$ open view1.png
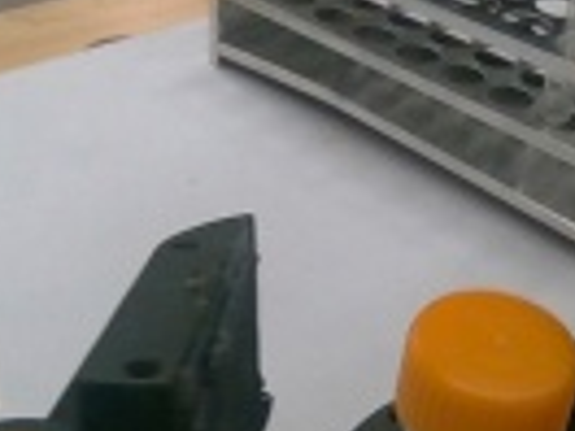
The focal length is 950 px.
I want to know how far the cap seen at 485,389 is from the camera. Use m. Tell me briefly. Approximately 0.103 m.
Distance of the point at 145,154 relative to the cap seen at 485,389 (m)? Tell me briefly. Roughly 0.308 m.
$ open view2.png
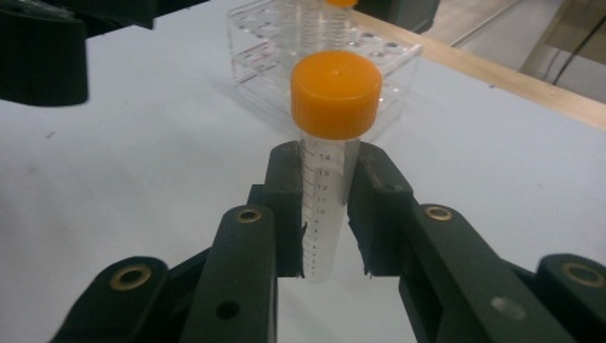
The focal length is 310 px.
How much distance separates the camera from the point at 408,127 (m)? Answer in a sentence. It's 0.293 m away.
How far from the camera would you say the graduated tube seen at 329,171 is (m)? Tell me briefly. Estimated at 0.076 m.
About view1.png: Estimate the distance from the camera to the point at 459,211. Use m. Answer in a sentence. I'd estimate 0.378 m.
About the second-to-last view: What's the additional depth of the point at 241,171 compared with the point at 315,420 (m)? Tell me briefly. Roughly 0.112 m.
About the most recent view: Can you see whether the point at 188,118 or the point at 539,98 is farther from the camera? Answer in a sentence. That would be the point at 539,98.
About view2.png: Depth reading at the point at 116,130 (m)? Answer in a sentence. It's roughly 0.272 m from the lens.
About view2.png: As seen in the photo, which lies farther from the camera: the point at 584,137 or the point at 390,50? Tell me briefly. Looks like the point at 584,137.
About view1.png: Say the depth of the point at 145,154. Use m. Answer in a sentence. The camera is 0.398 m from the point at 145,154.
